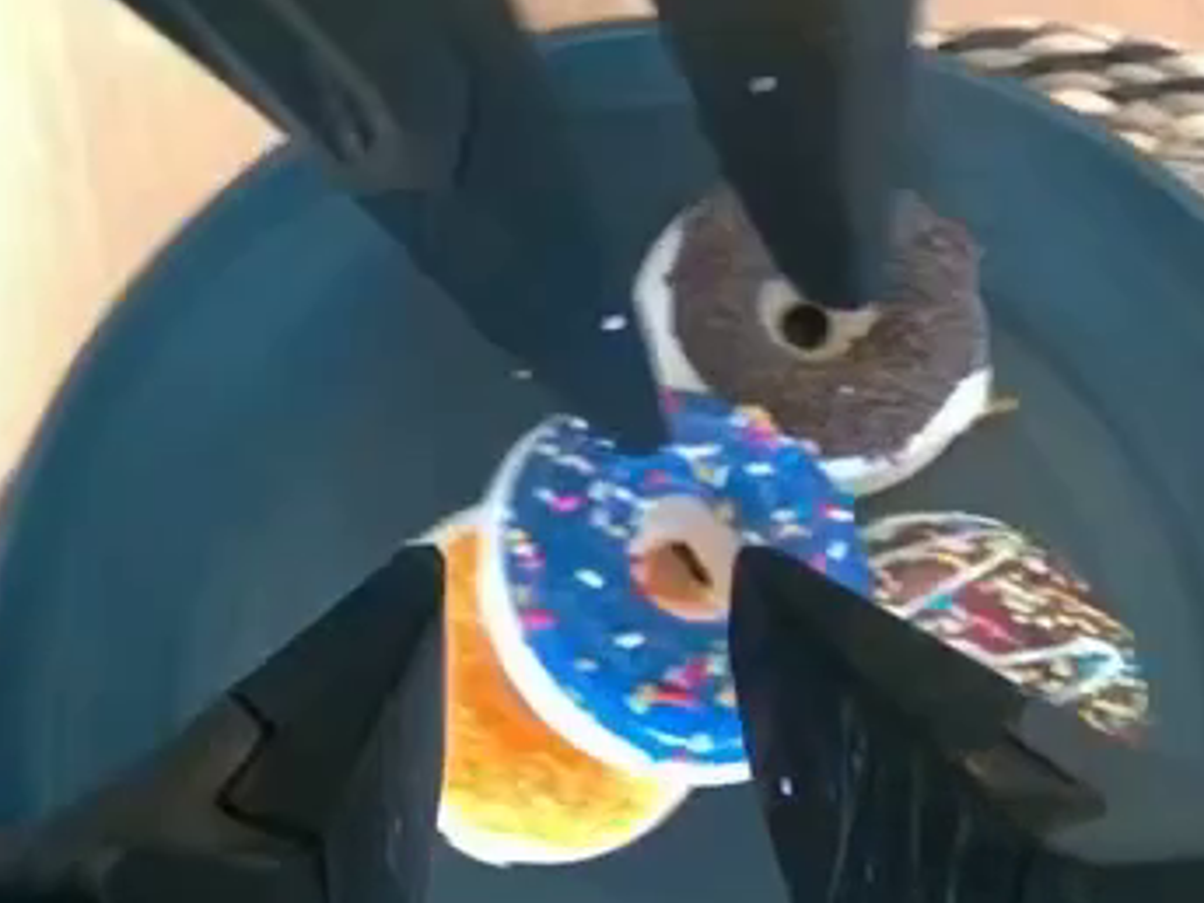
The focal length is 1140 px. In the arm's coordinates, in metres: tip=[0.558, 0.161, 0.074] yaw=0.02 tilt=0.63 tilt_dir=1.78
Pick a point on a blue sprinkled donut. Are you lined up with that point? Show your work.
Blue sprinkled donut: pixel (610, 642)
Where the gripper would land if lowered straight down: (605, 629)
Offset right in the picture ≈ 0.000 m
Offset up in the picture ≈ -0.001 m
Picture right, in the arm's axes = (cos(yaw), sin(yaw)) = (cos(0.02), sin(0.02)) = (1.000, 0.020)
Picture up, in the arm's axes = (-sin(yaw), cos(yaw)) = (-0.020, 1.000)
Move = offset right · picture right + offset up · picture up = 0.000 · (1.000, 0.020) + (-0.001) · (-0.020, 1.000) = (0.000, -0.001) m
Target = tip + move = (0.558, 0.161) + (0.000, -0.001) = (0.558, 0.160) m
Length of the move = √(0.000² + (-0.001)²) = 0.001 m
Lined up (within 0.02 m)? 0.001 < 0.02, so yes
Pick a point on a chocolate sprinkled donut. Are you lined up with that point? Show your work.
Chocolate sprinkled donut: pixel (866, 376)
Where the gripper would land if lowered straight down: (605, 629)
Offset right in the picture ≈ 0.036 m
Offset up in the picture ≈ 0.036 m
Picture right, in the arm's axes = (cos(yaw), sin(yaw)) = (cos(0.02), sin(0.02)) = (1.000, 0.020)
Picture up, in the arm's axes = (-sin(yaw), cos(yaw)) = (-0.020, 1.000)
Move = offset right · picture right + offset up · picture up = 0.036 · (1.000, 0.020) + 0.036 · (-0.020, 1.000) = (0.035, 0.037) m
Target = tip + move = (0.558, 0.161) + (0.035, 0.037) = (0.593, 0.198) m
Length of the move = √(0.035² + 0.037²) = 0.051 m
Lined up (within 0.02 m)? 0.051 ≥ 0.02, so no
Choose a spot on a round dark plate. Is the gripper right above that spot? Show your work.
Round dark plate: pixel (292, 411)
Where the gripper would land if lowered straight down: (605, 629)
Offset right in the picture ≈ -0.049 m
Offset up in the picture ≈ 0.037 m
Picture right, in the arm's axes = (cos(yaw), sin(yaw)) = (cos(0.02), sin(0.02)) = (1.000, 0.020)
Picture up, in the arm's axes = (-sin(yaw), cos(yaw)) = (-0.020, 1.000)
Move = offset right · picture right + offset up · picture up = -0.049 · (1.000, 0.020) + 0.037 · (-0.020, 1.000) = (-0.050, 0.036) m
Target = tip + move = (0.558, 0.161) + (-0.050, 0.036) = (0.508, 0.197) m
Length of the move = √((-0.050)² + 0.036²) = 0.062 m
Lined up (within 0.02 m)? 0.062 ≥ 0.02, so no
